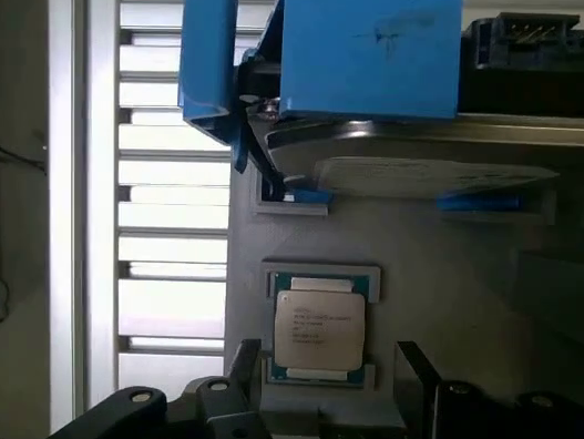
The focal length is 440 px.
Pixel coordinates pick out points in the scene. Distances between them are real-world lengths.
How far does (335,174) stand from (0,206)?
46.32 inches

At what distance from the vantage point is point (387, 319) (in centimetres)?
21.8

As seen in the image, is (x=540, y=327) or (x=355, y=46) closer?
(x=355, y=46)

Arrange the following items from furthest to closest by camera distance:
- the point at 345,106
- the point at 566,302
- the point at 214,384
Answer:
the point at 566,302 → the point at 214,384 → the point at 345,106

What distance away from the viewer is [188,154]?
22.7 centimetres

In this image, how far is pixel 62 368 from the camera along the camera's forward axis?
0.751ft

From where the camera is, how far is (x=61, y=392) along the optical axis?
229 mm

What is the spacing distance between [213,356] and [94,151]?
0.409 ft

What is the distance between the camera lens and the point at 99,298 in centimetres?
23.0

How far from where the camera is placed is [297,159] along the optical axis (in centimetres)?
10.2

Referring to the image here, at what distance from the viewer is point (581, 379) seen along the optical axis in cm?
21.3

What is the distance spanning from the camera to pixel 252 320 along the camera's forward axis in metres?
0.22

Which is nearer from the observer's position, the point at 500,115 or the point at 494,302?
the point at 500,115

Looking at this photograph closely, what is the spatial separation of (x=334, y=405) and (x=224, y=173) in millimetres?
131

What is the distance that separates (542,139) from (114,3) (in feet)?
0.74

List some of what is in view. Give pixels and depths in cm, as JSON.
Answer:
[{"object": "cpu", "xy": [317, 330], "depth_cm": 20.6}]

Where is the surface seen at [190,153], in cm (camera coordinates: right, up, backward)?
(-5.3, 3.4, -22.7)

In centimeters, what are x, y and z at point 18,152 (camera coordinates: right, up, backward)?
(-65.1, 15.9, -103.0)
